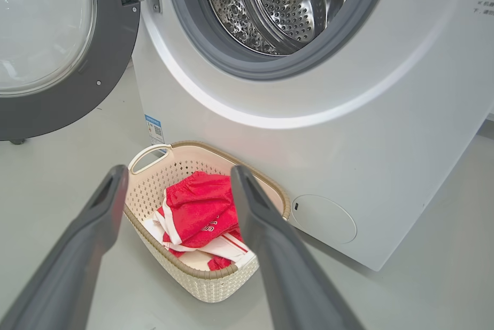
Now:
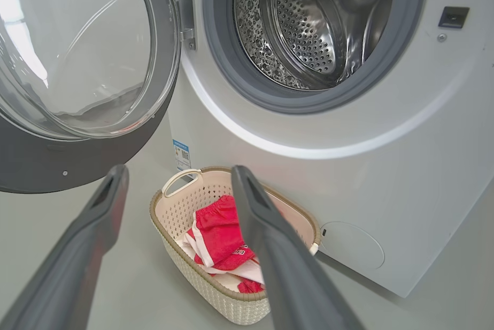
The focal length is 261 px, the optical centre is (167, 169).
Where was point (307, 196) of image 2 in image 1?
[279, 169]
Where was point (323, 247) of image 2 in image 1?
[296, 221]
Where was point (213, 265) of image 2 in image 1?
[181, 243]
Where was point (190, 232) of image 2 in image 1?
[160, 210]
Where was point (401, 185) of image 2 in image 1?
[373, 152]
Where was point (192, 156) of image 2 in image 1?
[164, 131]
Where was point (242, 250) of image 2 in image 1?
[211, 226]
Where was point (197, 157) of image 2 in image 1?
[169, 132]
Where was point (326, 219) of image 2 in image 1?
[298, 192]
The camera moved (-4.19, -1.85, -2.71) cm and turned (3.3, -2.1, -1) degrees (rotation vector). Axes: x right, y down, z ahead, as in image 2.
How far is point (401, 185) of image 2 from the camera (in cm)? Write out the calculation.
In image 1: (373, 152)
Lens distortion: too large to triangulate
Depth by eye ≈ 32.8 cm
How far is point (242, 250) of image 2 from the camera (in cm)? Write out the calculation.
In image 1: (211, 226)
Lens distortion: small
Corrected for the turn = (211, 226) rotated by (-3.3, 2.1, 1) degrees = (220, 243)
Parallax in x = 220 - 242 = -22 px
Pixels from centre = 220 - 167 = 53 px
Depth = (focal length · move right - pixels from centre · move ahead) / parallax = (261 · (-4.19) - 53 · (-2.71)) / (-22) = (-1093.59 - (-143.63)) / (-22) = -949.96 / (-22) = 43.2 cm
